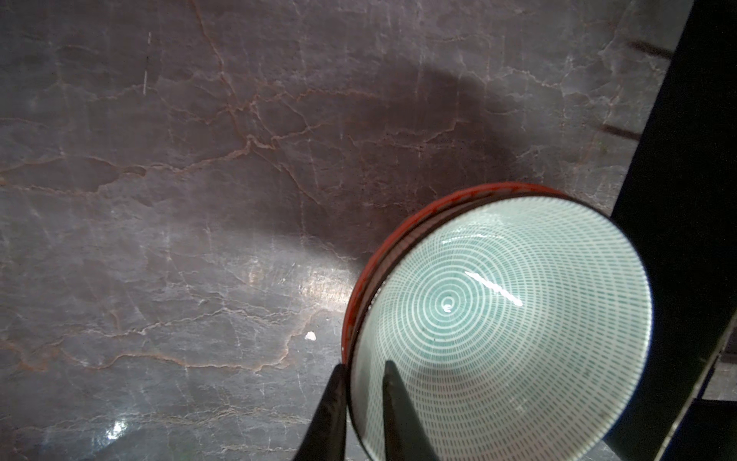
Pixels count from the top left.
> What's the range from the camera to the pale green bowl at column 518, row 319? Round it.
~5 inches.
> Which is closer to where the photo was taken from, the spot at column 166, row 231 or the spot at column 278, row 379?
The spot at column 166, row 231.
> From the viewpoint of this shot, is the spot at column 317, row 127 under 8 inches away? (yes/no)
Yes.
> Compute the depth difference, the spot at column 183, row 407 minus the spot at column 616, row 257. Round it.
~3 inches.
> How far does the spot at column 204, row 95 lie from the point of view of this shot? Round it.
~5 inches.
